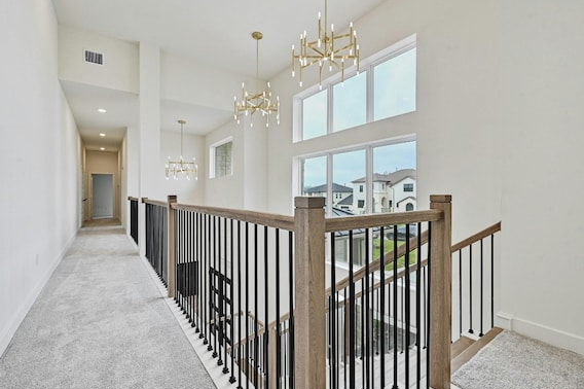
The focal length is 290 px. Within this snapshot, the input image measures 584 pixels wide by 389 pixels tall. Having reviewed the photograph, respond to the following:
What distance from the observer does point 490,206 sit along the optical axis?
303 centimetres

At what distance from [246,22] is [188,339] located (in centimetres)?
461

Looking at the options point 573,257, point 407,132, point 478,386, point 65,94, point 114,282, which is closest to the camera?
point 478,386

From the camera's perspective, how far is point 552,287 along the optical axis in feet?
7.18

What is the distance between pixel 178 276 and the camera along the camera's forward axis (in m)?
2.60

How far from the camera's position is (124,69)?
5079 mm

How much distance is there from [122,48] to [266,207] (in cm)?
418

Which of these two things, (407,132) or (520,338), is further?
(407,132)

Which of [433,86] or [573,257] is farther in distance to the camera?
[433,86]

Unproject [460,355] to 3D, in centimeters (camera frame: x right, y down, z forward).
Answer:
(113, 108, 201)

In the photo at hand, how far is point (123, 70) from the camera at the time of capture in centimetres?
507

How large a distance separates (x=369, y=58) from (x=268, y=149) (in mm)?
3089

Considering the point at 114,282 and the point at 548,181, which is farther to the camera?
the point at 114,282

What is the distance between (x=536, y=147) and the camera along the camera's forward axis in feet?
7.44

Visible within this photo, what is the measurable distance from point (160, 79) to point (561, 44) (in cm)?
564

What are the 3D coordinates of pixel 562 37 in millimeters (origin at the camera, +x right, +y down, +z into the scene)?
(1916, -1114, 2141)

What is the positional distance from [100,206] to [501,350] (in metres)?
14.1

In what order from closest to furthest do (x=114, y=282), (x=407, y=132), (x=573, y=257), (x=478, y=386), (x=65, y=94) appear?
(x=478, y=386) < (x=573, y=257) < (x=114, y=282) < (x=407, y=132) < (x=65, y=94)

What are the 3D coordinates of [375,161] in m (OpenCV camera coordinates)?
(1.26, -0.51, 4.46)

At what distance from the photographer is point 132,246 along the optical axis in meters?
5.38

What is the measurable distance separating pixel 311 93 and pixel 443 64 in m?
2.73

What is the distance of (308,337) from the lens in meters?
1.00

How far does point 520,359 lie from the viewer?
77.6 inches
